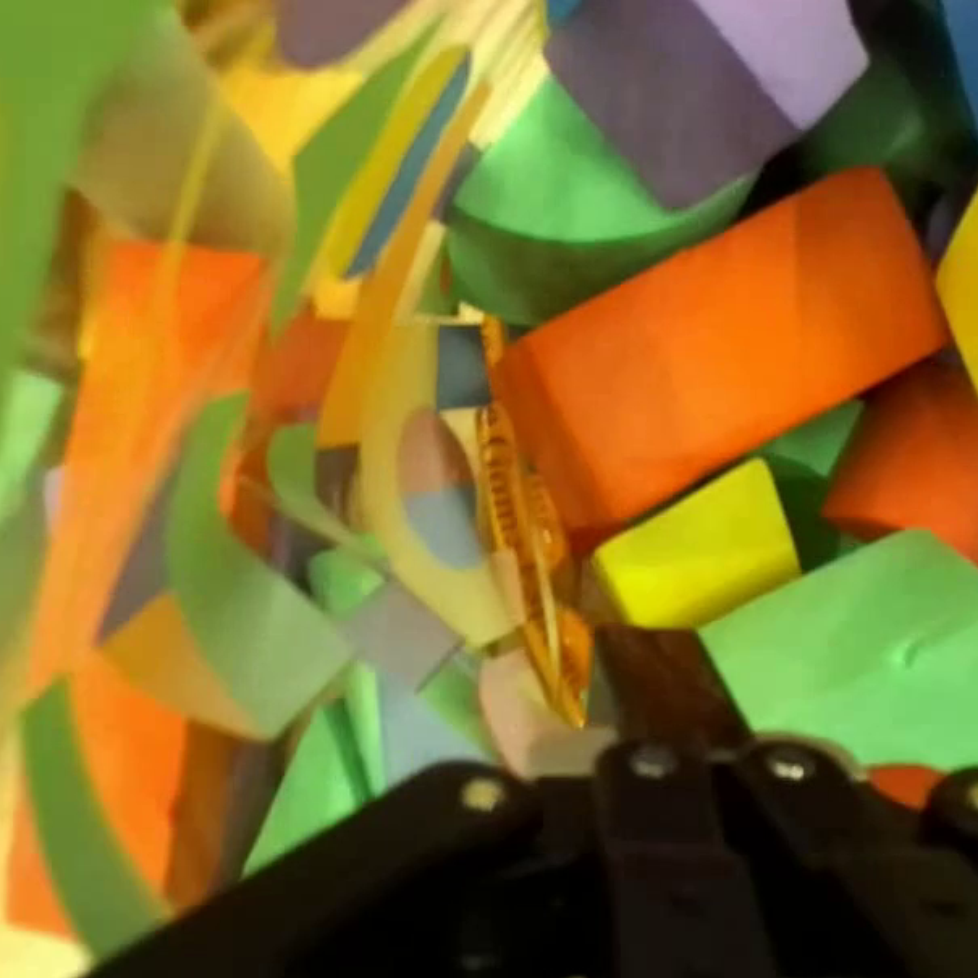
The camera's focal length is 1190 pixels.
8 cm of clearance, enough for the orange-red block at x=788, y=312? Yes
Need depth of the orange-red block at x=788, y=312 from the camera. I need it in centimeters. Roughly 21.4 cm
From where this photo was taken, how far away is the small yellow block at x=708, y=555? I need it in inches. Roughly 9.3 in
